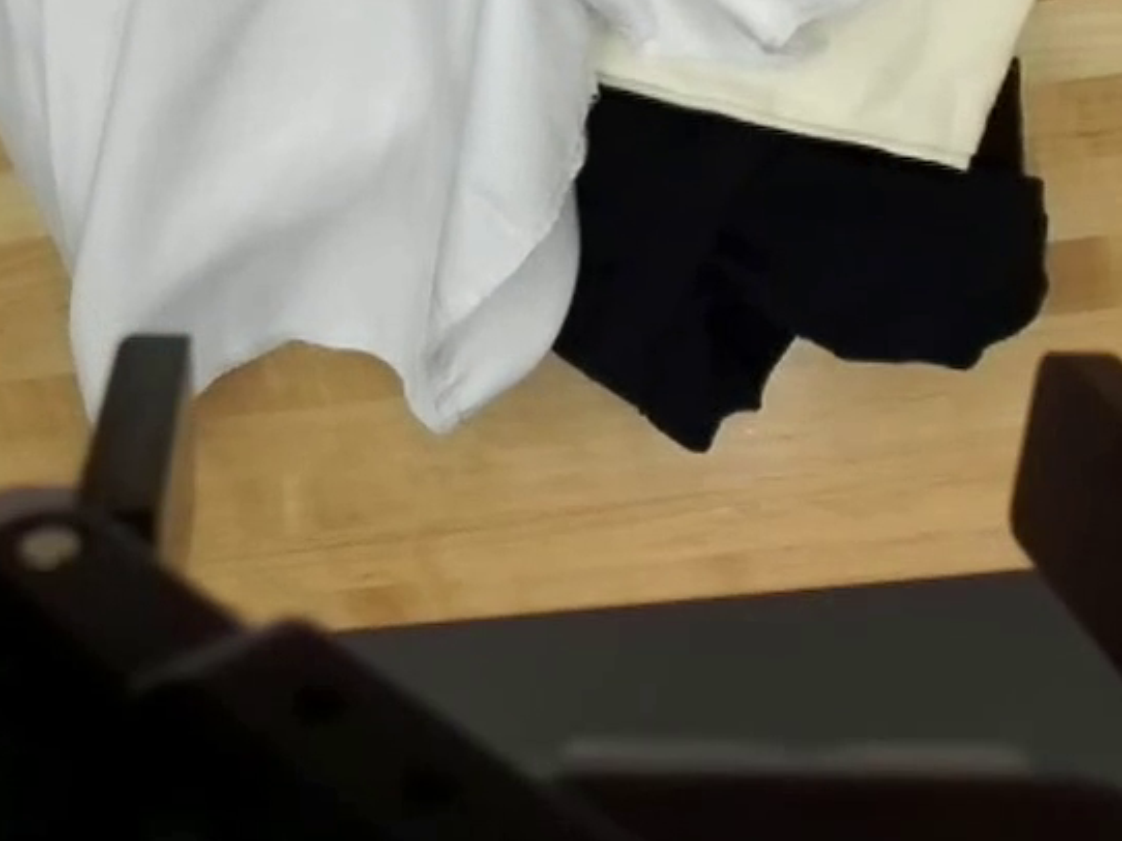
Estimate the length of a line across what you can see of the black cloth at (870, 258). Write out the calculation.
Actual size ≈ 13.3 cm
Edge pixels: (580, 273), (1043, 250)
Size in the image = √((1043 - 580)² + (273 - 250)²) = 464 px
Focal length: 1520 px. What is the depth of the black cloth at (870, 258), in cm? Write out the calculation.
Distance from the camera = focal length × actual size / size in the image = 1520 × 13.3 / 464 = 43.6 cm
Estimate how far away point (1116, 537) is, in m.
0.142
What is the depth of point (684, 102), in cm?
40.8
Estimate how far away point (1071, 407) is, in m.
0.151
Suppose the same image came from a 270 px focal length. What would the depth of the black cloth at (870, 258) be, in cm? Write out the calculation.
Distance from the camera = focal length × actual size / size in the image = 270 × 13.3 / 464 = 7.7 cm
